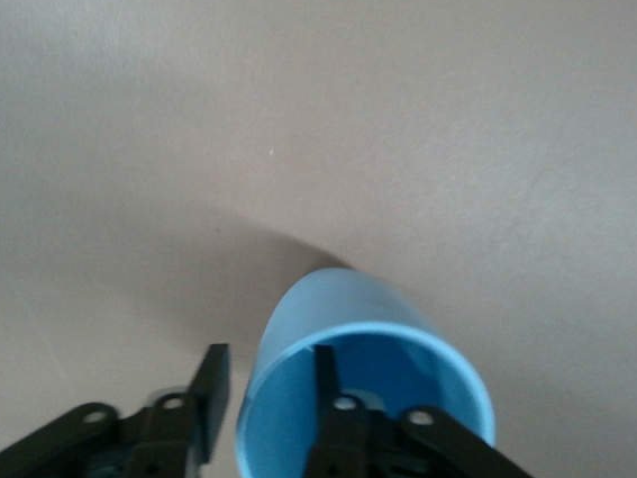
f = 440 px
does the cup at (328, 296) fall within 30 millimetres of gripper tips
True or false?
False
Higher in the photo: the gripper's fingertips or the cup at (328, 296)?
The cup at (328, 296)
